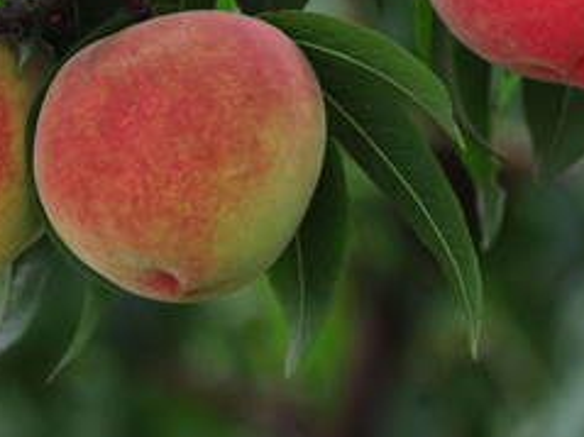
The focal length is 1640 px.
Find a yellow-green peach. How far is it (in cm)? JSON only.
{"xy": [182, 152], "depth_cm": 38.9}
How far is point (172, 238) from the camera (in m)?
0.393
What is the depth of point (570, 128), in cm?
50.6
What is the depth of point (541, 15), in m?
0.418
